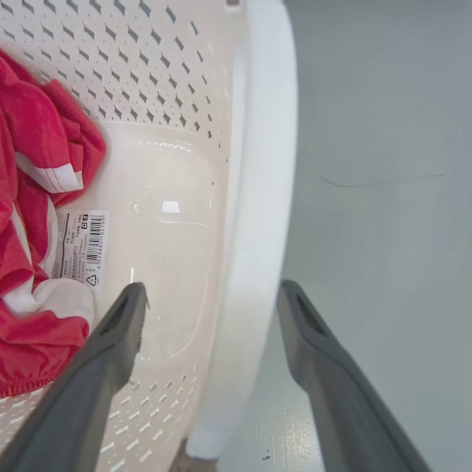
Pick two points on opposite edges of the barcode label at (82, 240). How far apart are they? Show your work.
True size ≈ 4.7 cm
Endpoints: (78, 280), (86, 210)
Apparent size = √((86 − 78)² + (280 − 210)²) = 70 px
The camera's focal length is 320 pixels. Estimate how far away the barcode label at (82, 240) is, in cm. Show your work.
Distance = focal length × true size / apparent size = 320 × 4.7 / 70 = 21.5 cm
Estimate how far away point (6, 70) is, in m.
0.17
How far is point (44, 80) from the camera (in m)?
0.19
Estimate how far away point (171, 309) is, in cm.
21.0
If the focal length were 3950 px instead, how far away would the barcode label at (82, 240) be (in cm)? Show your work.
Distance = focal length × true size / apparent size = 3950 × 4.7 / 70 = 265.2 cm
